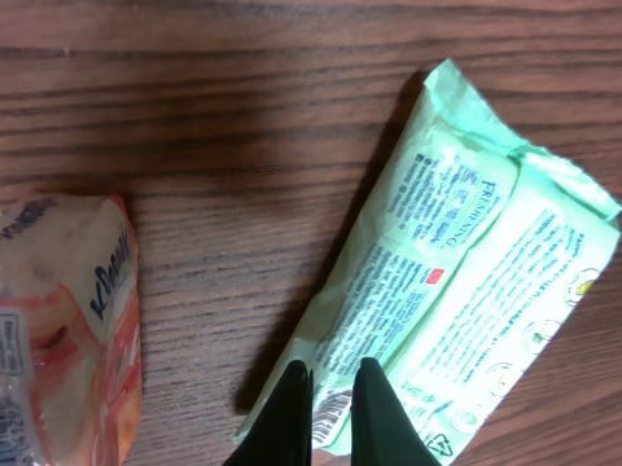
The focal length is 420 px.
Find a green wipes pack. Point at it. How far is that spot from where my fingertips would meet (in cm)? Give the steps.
Where the fingertips would meet: pixel (323, 383), depth ≈ 9.5 cm
Green wipes pack: pixel (468, 285), depth ≈ 11.9 cm
Forward = object depth − fingertip depth = 11.9 − 9.5 = 2.4 cm
Right of the fingertips ≈ 4.1 cm
Down from the fingertips ≈ -1.9 cm
Distance = √(forward² + right² + down²) = √(2.4² + 4.1² + (-1.9)²) = 5.1 cm
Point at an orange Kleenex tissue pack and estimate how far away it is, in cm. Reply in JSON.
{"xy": [55, 325], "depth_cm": 6.9}
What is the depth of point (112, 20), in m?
0.098
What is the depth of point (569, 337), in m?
0.170
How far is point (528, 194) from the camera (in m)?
0.109
